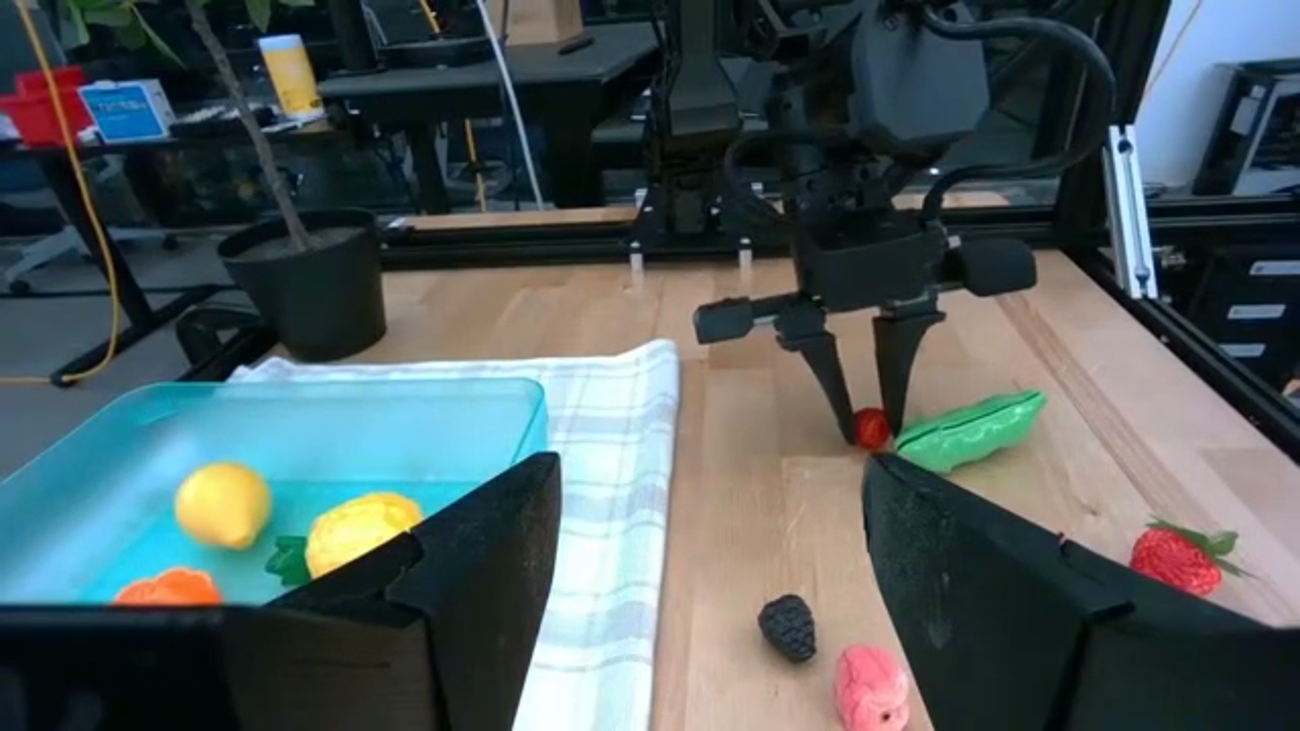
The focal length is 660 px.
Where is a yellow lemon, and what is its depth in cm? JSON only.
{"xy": [224, 496], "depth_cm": 33.8}
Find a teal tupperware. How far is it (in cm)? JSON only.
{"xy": [340, 439], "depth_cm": 38.8}
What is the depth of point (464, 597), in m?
0.07
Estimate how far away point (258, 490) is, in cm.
35.1
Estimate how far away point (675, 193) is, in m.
0.64
